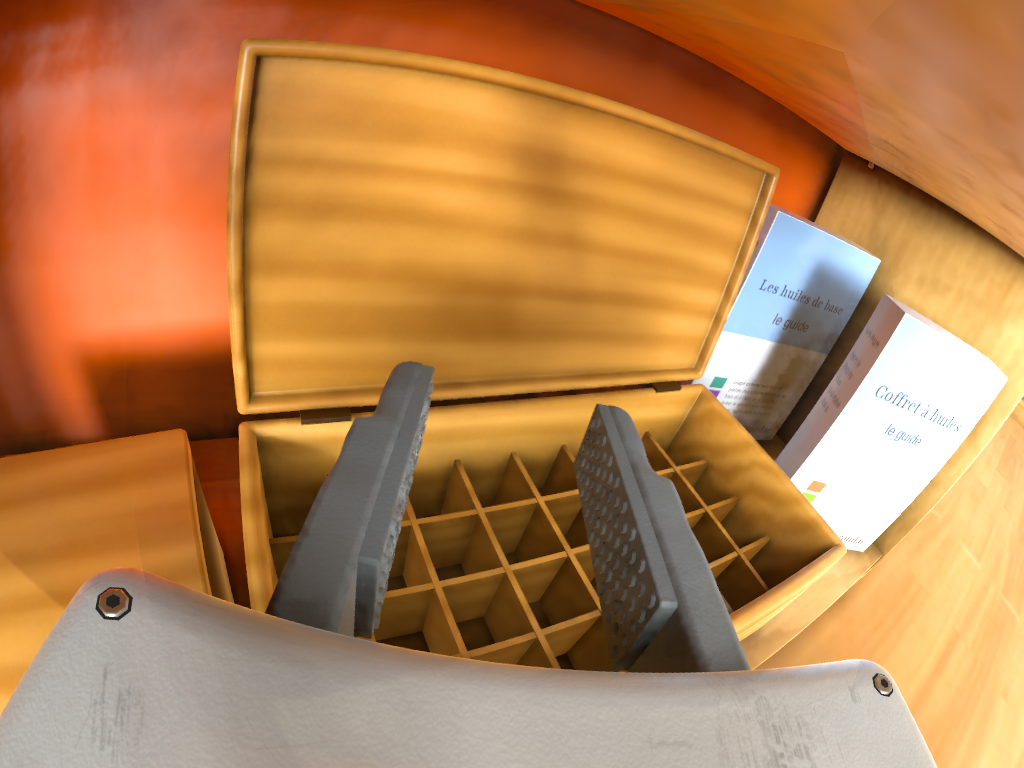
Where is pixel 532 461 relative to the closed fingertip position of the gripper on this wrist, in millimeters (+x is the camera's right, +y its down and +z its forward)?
(14, 43, 155)

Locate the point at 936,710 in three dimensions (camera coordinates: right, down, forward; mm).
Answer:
(476, 366, 313)

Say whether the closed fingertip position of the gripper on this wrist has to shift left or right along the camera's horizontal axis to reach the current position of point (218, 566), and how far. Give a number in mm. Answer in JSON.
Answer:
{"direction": "left", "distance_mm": 138}

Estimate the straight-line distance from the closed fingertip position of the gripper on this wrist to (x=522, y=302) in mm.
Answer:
110

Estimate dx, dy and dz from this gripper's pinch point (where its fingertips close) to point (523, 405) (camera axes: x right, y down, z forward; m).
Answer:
(0.008, 0.007, 0.120)

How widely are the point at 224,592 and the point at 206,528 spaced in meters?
0.032

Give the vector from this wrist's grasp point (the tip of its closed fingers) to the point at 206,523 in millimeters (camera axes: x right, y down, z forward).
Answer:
(-139, 59, 43)

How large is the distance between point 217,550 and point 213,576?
0.055 meters

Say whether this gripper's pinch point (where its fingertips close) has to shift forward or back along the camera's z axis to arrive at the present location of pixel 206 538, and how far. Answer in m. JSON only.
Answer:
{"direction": "forward", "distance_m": 0.028}

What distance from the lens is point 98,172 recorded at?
176 millimetres

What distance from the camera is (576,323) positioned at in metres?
0.269

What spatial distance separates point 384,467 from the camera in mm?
86

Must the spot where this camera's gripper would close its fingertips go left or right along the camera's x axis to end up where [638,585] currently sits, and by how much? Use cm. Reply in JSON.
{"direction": "right", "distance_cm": 2.4}

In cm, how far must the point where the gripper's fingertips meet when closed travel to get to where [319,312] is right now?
10.6

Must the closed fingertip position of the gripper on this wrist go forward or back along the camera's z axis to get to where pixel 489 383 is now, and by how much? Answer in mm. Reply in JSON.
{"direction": "forward", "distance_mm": 116}

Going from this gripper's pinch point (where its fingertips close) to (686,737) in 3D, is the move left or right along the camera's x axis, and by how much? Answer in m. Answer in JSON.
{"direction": "right", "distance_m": 0.019}

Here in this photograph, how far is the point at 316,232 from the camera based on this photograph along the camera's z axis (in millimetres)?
182

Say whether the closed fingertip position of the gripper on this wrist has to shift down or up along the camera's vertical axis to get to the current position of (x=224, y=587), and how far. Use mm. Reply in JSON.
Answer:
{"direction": "down", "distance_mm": 92}

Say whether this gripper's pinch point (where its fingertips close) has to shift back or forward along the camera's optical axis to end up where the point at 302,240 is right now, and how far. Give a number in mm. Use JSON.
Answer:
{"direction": "forward", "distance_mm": 35}
